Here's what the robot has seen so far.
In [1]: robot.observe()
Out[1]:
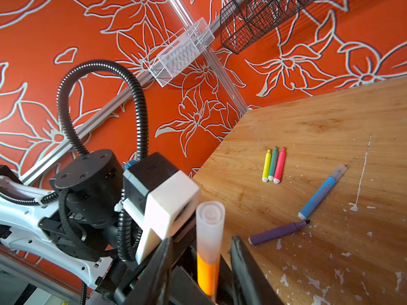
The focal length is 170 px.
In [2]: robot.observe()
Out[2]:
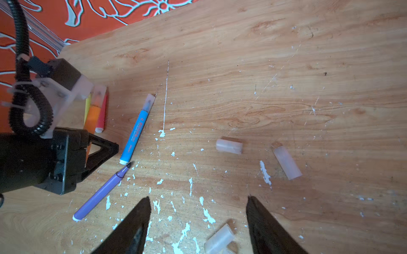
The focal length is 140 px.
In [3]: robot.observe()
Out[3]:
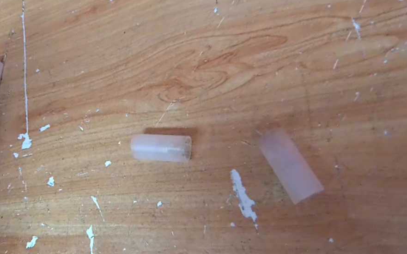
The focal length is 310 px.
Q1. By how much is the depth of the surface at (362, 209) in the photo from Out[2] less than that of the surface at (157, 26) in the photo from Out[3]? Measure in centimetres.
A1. 8.6 cm.

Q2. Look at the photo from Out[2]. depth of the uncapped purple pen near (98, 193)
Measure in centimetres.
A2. 24.1 cm.

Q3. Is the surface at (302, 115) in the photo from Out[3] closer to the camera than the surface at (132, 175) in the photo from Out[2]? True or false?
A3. True.

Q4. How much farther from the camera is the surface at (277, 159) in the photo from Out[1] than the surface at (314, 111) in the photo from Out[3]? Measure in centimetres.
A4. 30.0 cm.

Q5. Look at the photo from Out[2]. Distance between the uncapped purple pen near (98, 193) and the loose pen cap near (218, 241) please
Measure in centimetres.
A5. 20.8 cm.

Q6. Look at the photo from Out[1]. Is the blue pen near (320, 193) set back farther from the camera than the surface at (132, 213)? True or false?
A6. True.

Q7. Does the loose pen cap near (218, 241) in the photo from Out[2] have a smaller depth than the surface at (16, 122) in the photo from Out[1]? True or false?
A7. True.

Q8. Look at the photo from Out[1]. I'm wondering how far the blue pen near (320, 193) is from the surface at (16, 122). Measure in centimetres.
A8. 85.3 cm.

